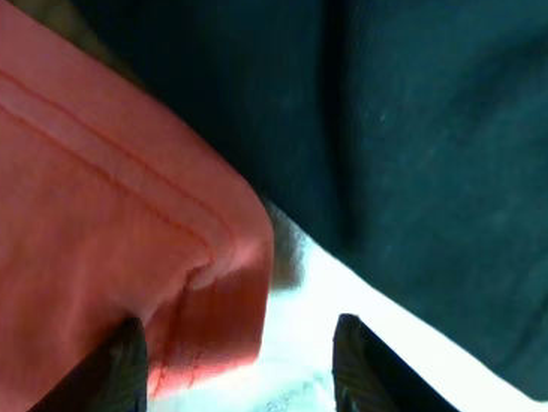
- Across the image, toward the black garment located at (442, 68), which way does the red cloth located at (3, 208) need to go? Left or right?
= right
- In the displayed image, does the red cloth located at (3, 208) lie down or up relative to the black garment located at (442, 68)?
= down
